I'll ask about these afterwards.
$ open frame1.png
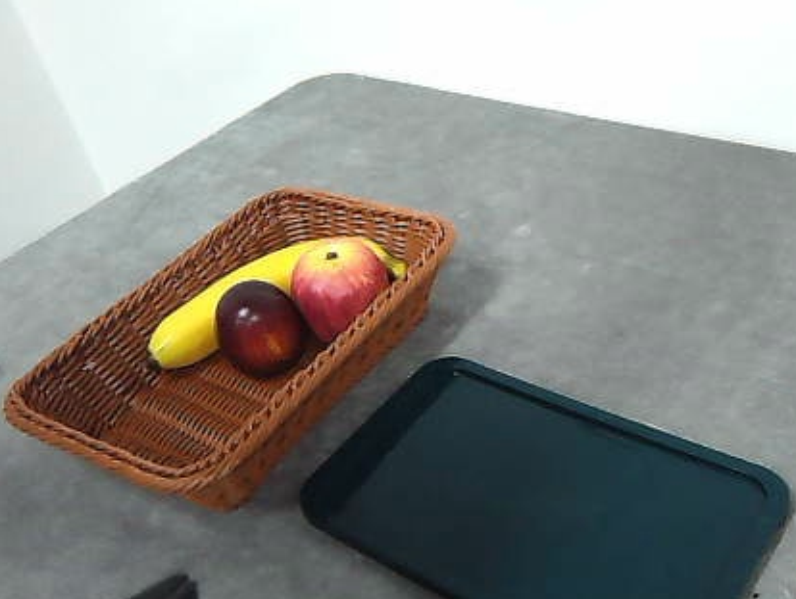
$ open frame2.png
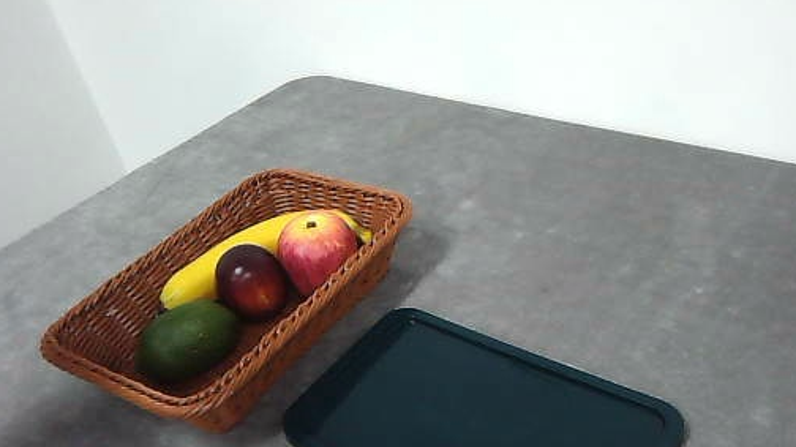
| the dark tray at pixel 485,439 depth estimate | 50.9 cm |
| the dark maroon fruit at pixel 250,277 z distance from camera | 59.4 cm |
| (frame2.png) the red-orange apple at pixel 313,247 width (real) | 6.7 cm |
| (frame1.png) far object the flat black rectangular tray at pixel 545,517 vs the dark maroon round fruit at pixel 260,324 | the dark maroon round fruit |
